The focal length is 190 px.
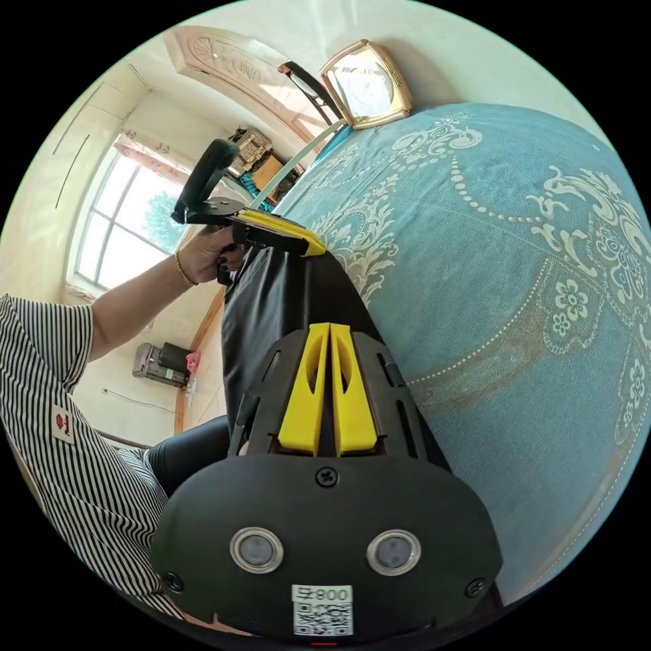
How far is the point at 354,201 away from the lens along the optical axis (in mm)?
397

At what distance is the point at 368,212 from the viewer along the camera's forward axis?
0.342 meters

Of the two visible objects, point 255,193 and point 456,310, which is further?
point 255,193

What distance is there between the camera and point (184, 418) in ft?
9.896

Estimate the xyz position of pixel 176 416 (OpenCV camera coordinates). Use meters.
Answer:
(-3.159, 1.805, 2.956)

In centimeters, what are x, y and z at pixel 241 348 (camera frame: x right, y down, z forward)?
(-20.0, 4.2, 40.8)

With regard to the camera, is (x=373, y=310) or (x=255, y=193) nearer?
(x=373, y=310)

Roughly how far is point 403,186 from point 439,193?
0.096 m

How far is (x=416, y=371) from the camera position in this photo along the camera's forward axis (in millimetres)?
182

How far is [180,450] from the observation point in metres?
0.337

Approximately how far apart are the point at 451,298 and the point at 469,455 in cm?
16.0

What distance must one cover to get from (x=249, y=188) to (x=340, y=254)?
8.795ft

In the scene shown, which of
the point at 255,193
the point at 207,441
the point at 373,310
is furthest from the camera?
the point at 255,193

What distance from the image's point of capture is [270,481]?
0.138 ft

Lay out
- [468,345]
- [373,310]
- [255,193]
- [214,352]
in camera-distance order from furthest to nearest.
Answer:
[214,352]
[255,193]
[373,310]
[468,345]

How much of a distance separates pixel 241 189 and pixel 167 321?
120.01 inches

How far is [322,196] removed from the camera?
0.535 meters

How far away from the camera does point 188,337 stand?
11.881 ft

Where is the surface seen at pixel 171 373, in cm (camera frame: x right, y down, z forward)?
(-343.6, 94.7, 325.1)

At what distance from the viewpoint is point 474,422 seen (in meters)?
0.126

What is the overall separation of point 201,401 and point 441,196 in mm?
3558

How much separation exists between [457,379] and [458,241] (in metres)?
0.174

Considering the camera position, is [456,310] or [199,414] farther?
[199,414]
